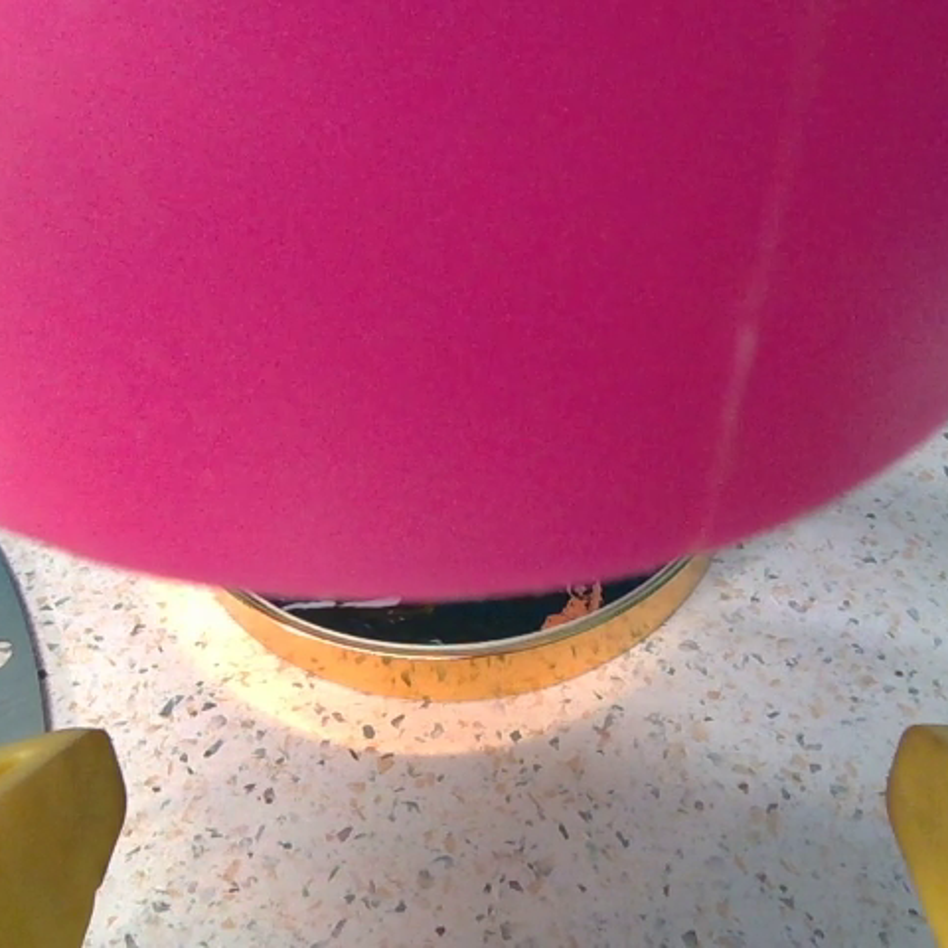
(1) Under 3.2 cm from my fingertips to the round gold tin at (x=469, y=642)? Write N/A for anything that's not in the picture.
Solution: No.
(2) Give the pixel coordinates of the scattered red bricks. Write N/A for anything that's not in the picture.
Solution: N/A
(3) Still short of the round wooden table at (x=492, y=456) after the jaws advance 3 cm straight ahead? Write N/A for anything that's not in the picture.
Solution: N/A
